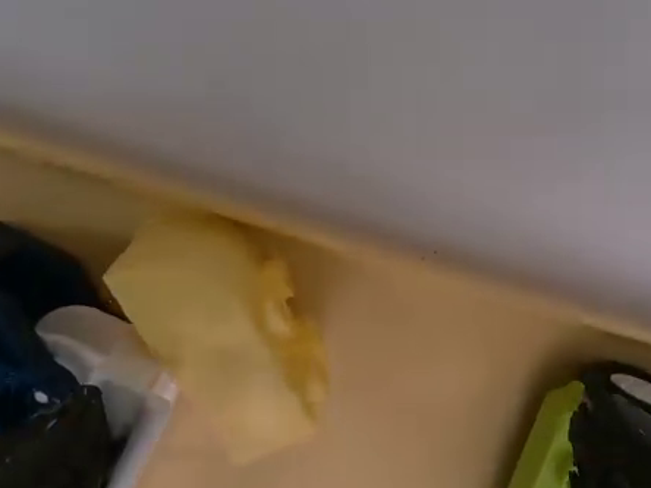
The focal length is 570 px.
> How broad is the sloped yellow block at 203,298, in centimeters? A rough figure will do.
3 centimeters or so.
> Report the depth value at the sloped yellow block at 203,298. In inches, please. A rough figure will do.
That's 4 inches.
